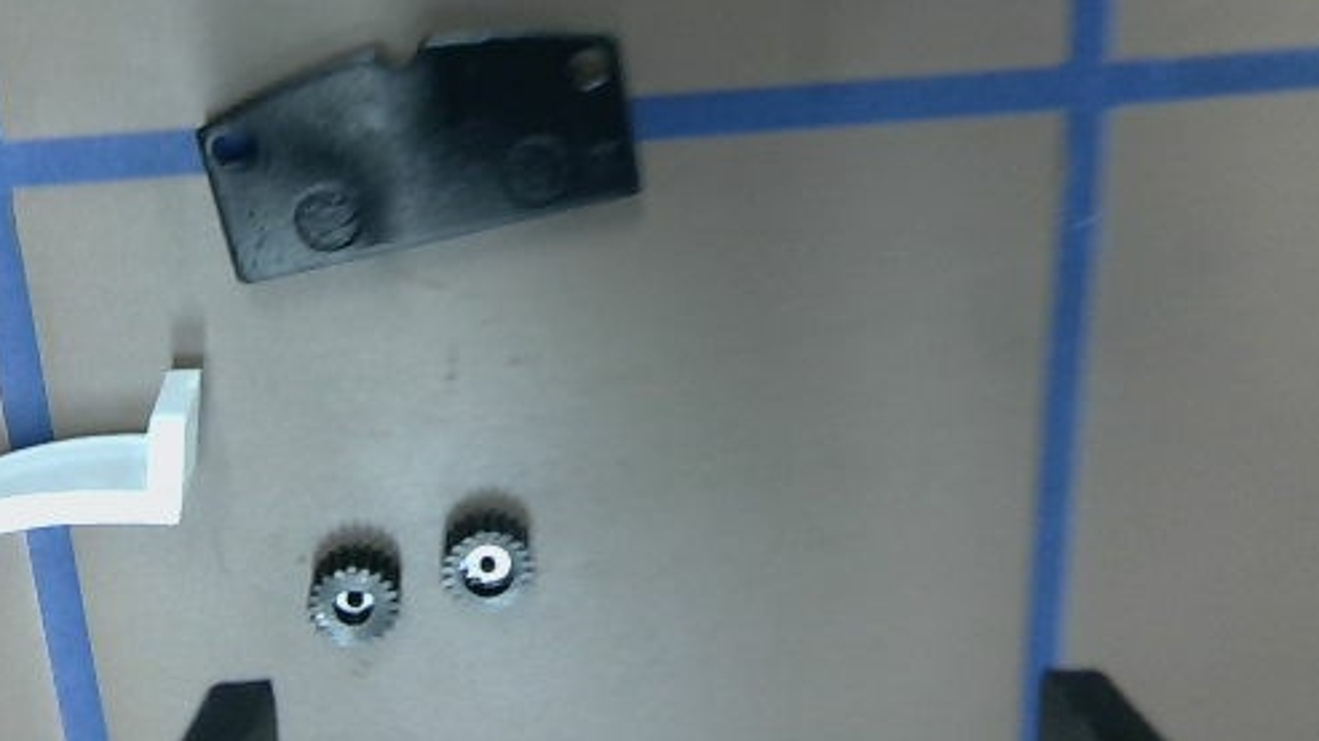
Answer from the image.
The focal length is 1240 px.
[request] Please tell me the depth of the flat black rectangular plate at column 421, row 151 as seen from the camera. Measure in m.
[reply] 0.261
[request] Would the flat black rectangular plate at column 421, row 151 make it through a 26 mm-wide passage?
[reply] no
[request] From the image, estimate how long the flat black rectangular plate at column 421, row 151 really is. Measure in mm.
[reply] 89
